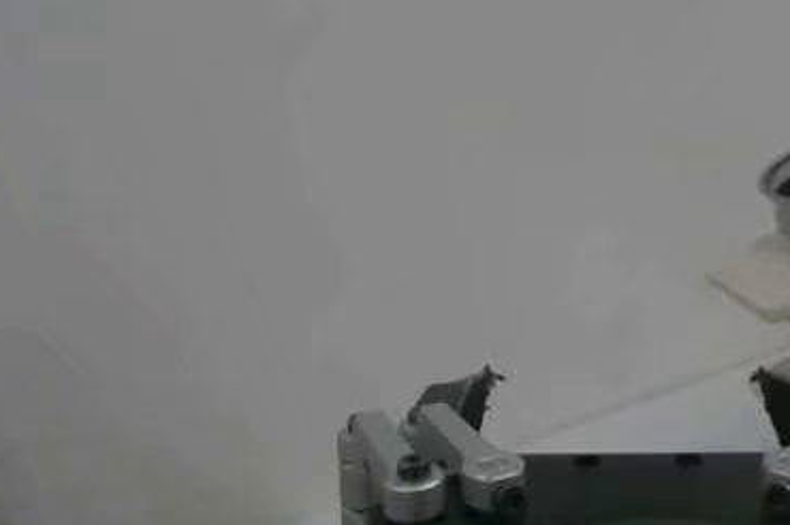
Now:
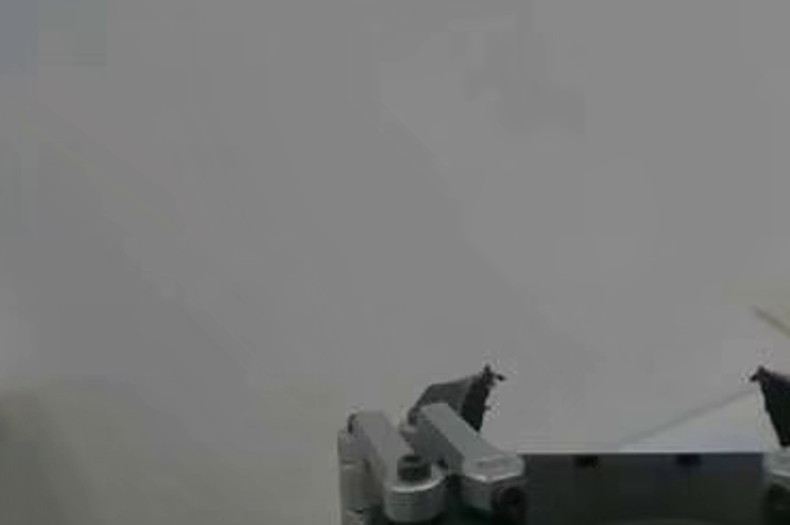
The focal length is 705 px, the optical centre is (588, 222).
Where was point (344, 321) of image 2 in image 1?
[293, 286]
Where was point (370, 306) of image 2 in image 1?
[321, 272]
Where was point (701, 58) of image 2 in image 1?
[674, 36]
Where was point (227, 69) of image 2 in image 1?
[180, 16]
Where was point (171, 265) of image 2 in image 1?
[112, 219]
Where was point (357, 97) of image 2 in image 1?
[317, 54]
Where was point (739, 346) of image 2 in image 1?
[700, 332]
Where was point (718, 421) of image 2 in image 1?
[674, 406]
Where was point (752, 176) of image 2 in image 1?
[721, 159]
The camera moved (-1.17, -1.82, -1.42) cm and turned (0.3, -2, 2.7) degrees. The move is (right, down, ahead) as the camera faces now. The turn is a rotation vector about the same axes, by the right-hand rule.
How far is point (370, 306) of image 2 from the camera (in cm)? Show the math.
In image 1: (321, 272)
Lens distortion: small
Without the rotation = (321, 272) rotated by (-0.3, 2, -2.7) degrees = (351, 287)
Shift in x = 351 - 370 = -19 px
Pixels from centre = 351 - 588 = -237 px
Depth = (focal length × move right - pixels from centre × move ahead) / shift = (705 × (-1.17) - (-237) × (-1.42)) / (-19) = (-824.85 - 336.54) / (-19) = -1161.39 / (-19) = 61.1 cm
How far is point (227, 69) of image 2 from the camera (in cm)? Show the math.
In image 1: (180, 16)
Lens distortion: small
Without the rotation = (180, 16) rotated by (-0.3, 2, -2.7) degrees = (204, 42)
Shift in y = 42 - 69 = -27 px
Pixels from centre = 42 - 222 = -180 px
Depth = (focal length × move down - pixels from centre × move ahead) / shift = (705 × (-1.82) - (-180) × (-1.42)) / (-27) = (-1283.1 - 255.6) / (-27) = -1538.7 / (-27) = 57.0 cm
